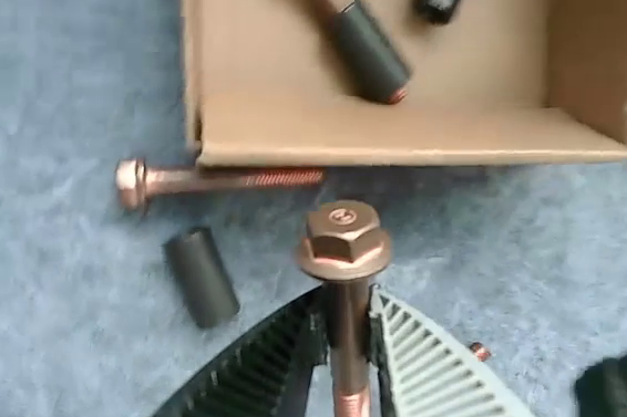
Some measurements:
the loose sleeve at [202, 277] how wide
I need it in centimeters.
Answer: roughly 1.8 cm
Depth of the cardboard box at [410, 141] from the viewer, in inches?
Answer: Its depth is about 6.5 in.
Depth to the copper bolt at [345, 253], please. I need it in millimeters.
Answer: Maybe 105 mm.
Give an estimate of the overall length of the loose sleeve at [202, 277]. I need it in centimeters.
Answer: It comes to about 3.6 cm.
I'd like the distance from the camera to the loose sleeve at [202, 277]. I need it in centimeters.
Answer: Depth: 18.5 cm.
